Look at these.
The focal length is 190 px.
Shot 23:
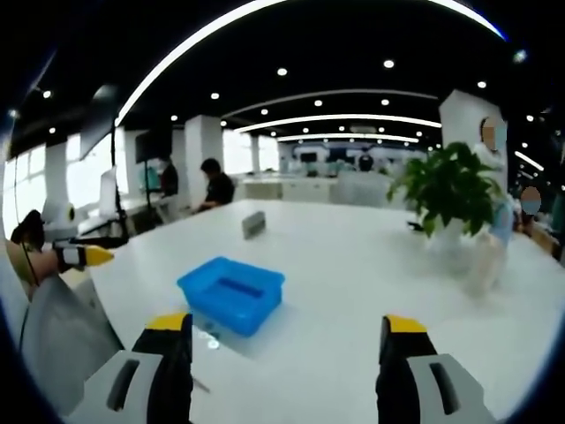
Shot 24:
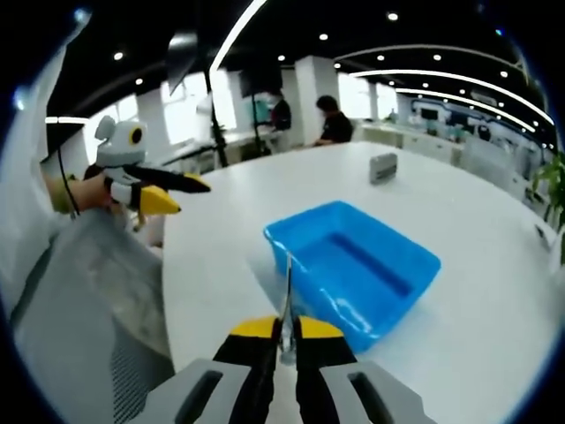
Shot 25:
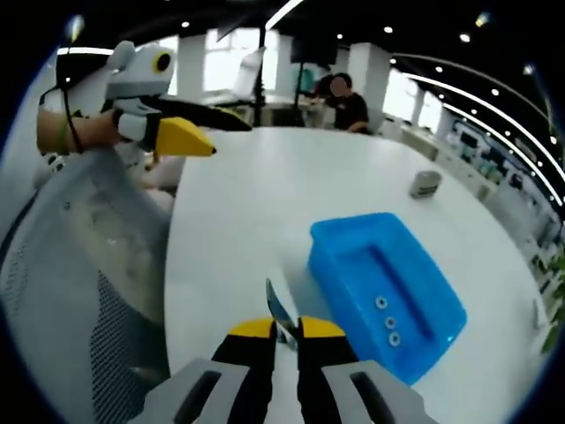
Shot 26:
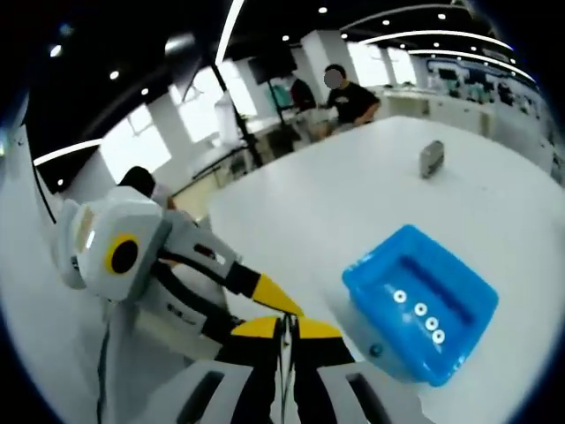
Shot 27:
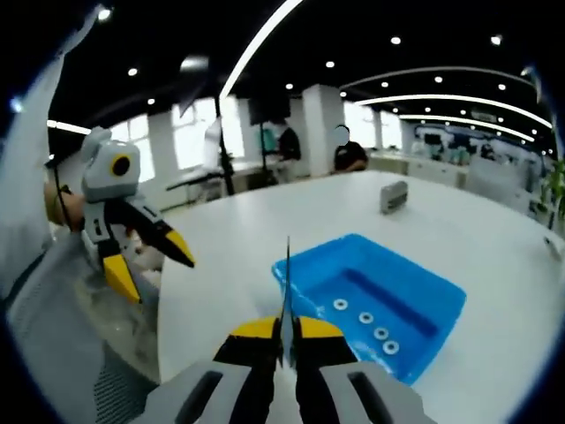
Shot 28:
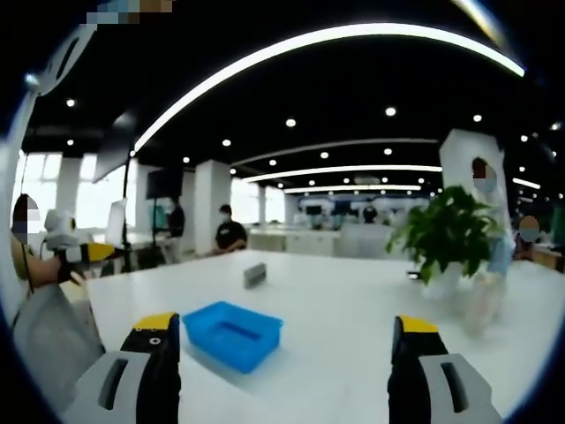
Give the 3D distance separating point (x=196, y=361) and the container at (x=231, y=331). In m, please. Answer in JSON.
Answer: {"value_m": 0.12}
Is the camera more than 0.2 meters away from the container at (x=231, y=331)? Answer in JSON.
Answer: {"value": true}
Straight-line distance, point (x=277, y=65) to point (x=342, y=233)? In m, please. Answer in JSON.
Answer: {"value_m": 2.07}
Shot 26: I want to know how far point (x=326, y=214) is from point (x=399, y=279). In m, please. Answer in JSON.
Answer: {"value_m": 0.20}
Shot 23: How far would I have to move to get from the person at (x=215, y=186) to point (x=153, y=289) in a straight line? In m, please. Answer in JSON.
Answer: {"value_m": 1.90}
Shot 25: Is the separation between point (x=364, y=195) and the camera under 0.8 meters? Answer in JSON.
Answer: {"value": true}
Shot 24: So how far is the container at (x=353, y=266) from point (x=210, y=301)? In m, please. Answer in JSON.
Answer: {"value_m": 0.18}
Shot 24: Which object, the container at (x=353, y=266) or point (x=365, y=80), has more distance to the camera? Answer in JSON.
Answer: {"value": "point (x=365, y=80)"}
